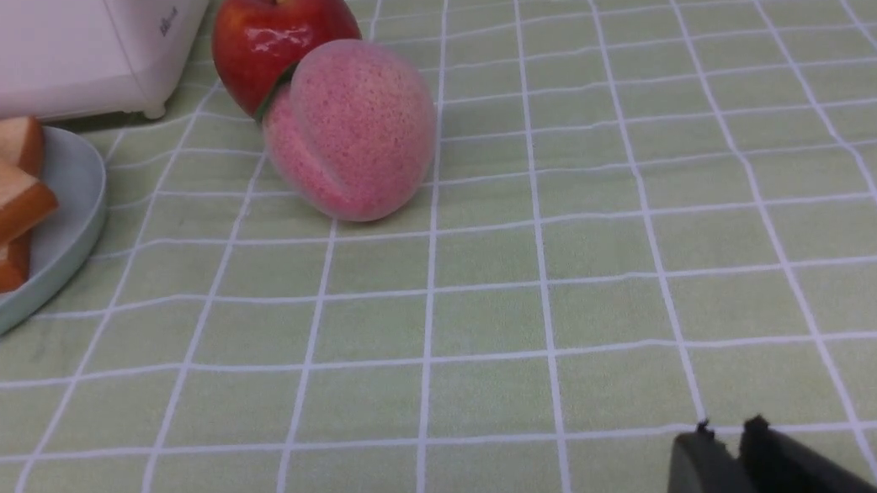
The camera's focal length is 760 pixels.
Comparing how far the shiny red apple @ x=274, y=19 and the fuzzy pink peach @ x=349, y=124 are from the camera, the farther is the shiny red apple.
The Euclidean distance from the shiny red apple @ x=274, y=19 to the fuzzy pink peach @ x=349, y=124 measures 10 cm.
The fuzzy pink peach @ x=349, y=124 is roughly 7 cm across.
